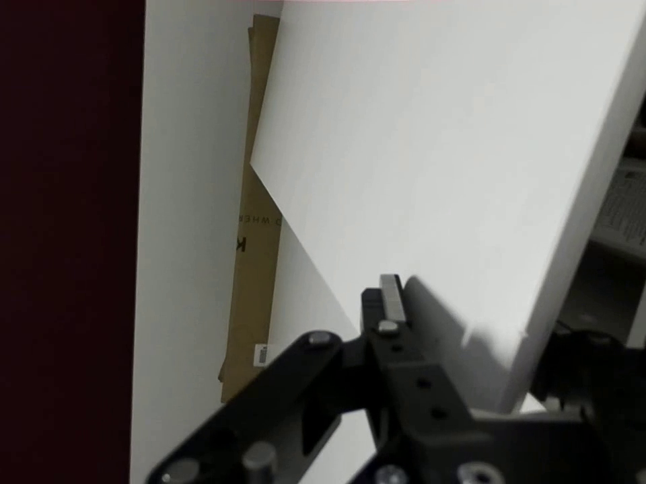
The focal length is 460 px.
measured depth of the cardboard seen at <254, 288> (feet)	3
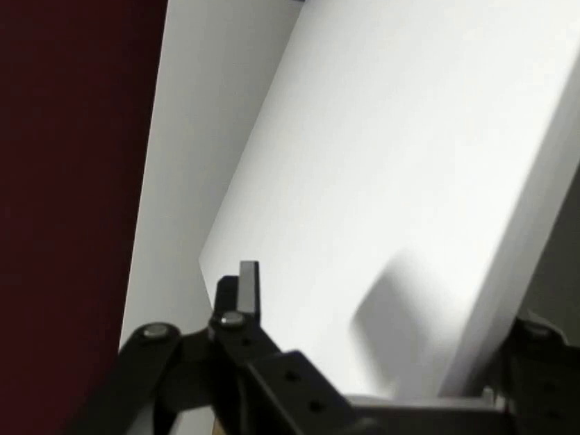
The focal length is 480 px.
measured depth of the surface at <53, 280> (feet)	4
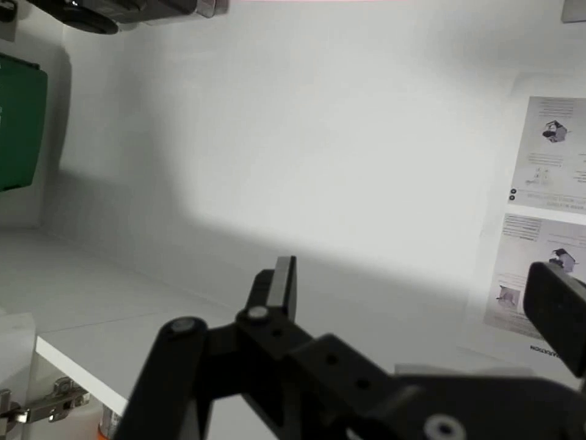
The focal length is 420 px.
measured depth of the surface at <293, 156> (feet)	2
